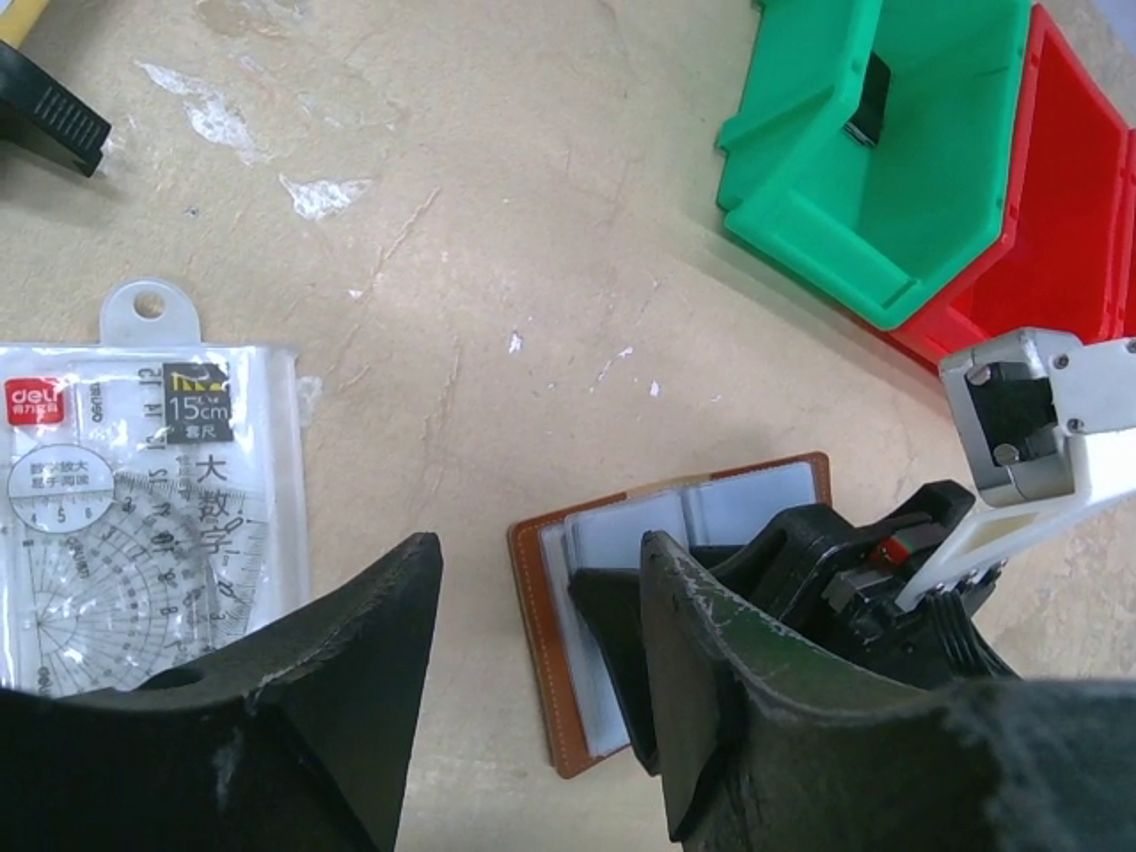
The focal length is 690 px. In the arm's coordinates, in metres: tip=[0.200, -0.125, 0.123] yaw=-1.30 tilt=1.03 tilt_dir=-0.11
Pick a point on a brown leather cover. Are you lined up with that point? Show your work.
Brown leather cover: pixel (554, 678)
Where the gripper would land if lowered vertically: (383, 526)
Gap right in the image ≈ 0.069 m
Gap up in the image ≈ -0.062 m
Image right, in the arm's axes = (cos(yaw), sin(yaw)) = (cos(-1.30), sin(-1.30)) = (0.267, -0.964)
Image up, in the arm's axes = (-sin(yaw), cos(yaw)) = (0.964, 0.267)
Move = gap right × image right + gap up × image up = 0.069 × (0.267, -0.964) + (-0.062) × (0.964, 0.267) = (-0.041, -0.083) m
Goal = tip + move = (0.200, -0.125) + (-0.041, -0.083) = (0.159, -0.208) m
Distance to move = √((-0.041)² + (-0.083)²) = 0.093 m
Lined up (within 0.02 m)? 0.093 ≥ 0.02, so no
